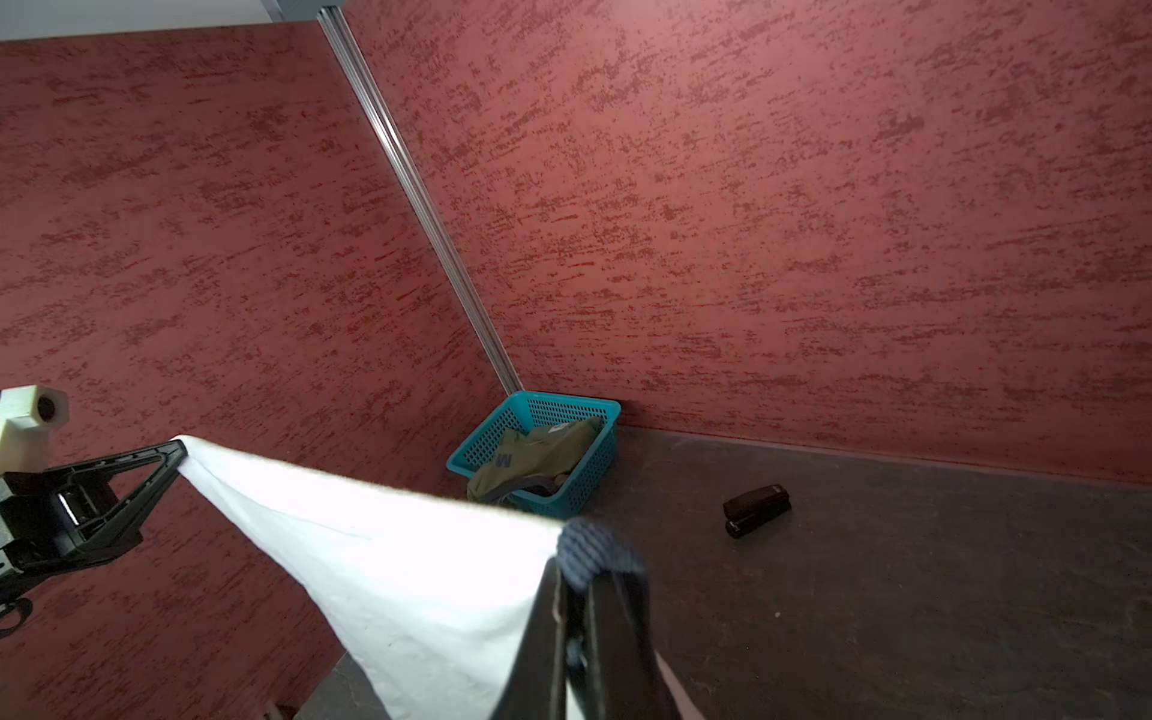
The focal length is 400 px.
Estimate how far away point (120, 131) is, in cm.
56.2
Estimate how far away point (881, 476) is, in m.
0.62
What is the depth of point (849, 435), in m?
0.68
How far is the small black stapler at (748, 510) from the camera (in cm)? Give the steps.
True span ≈ 10.9 cm
Opposite edges: (724, 523), (787, 492)
Span in pixels = √((787 - 724)² + (523 - 492)²) = 70 px
Distance from the camera = focal length · true span / span in pixels = 400 · 10.9 / 70 = 62.3 cm
